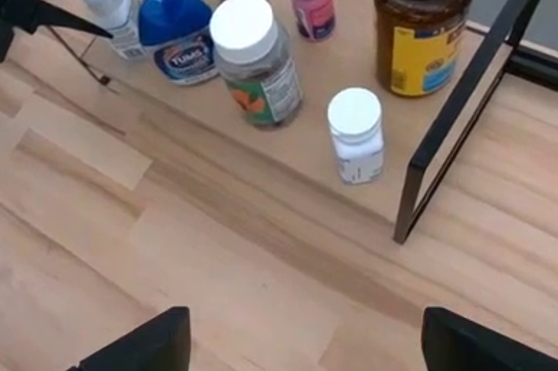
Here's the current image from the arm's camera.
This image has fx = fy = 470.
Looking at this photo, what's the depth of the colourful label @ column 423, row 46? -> 354 mm
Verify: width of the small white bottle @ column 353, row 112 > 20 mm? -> Yes
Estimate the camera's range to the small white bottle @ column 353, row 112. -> 345 mm
